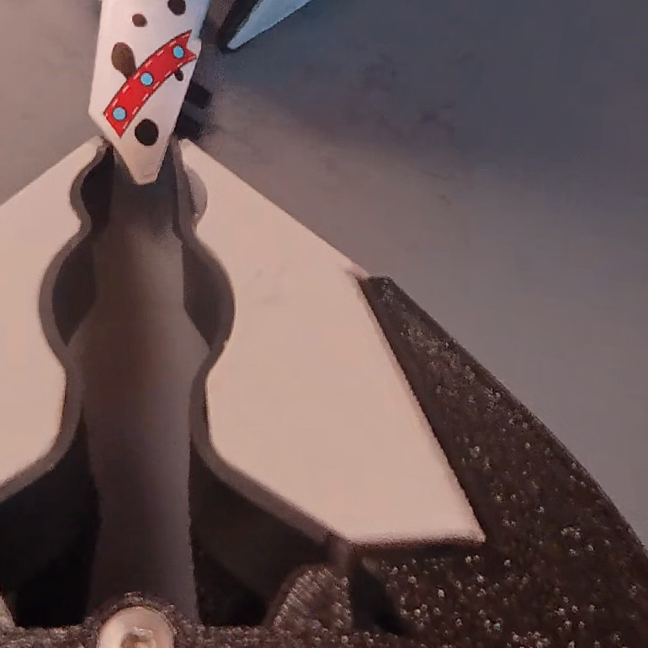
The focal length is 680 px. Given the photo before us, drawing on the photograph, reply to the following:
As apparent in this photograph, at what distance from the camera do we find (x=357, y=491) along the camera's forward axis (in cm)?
7.5

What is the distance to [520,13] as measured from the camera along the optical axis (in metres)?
0.200

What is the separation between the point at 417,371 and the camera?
8.9cm

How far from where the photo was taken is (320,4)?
171mm

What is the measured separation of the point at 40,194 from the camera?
0.106m
